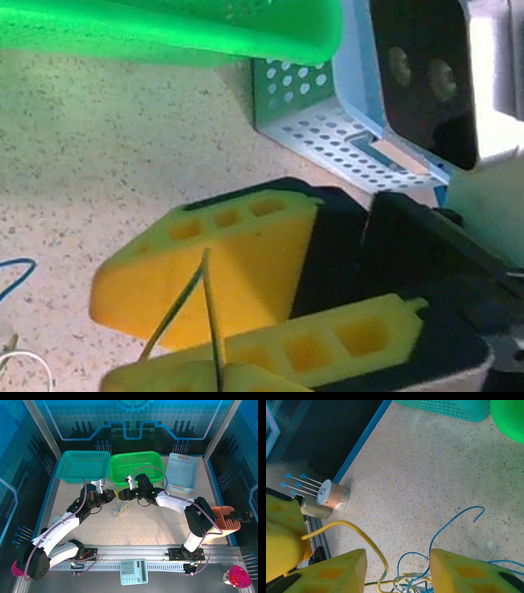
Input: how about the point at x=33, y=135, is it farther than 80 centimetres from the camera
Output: no
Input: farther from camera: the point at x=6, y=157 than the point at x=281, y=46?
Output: no
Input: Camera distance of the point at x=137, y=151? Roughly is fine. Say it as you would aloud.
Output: thirty-eight centimetres
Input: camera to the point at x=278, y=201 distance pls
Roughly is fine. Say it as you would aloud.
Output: seventeen centimetres
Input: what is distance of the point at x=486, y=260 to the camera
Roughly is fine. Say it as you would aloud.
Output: fourteen centimetres
